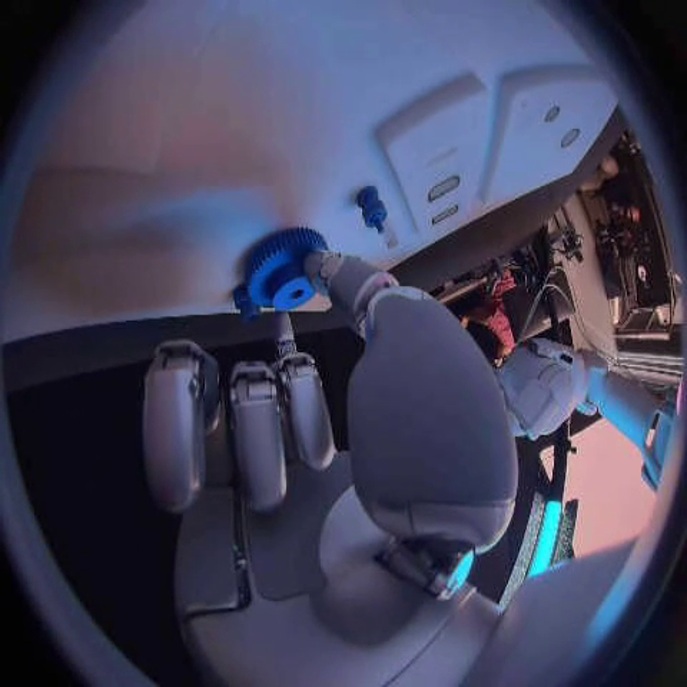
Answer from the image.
the gear @ 279,271 or the point at 404,218 farther away: the point at 404,218
Euclidean the point at 344,145–the gear @ 279,271: 70 mm
the point at 203,327 distance from the point at 404,218: 212 mm
Distance (the point at 289,296, the point at 196,274): 63 mm
distance from camera to the point at 289,296: 126 mm
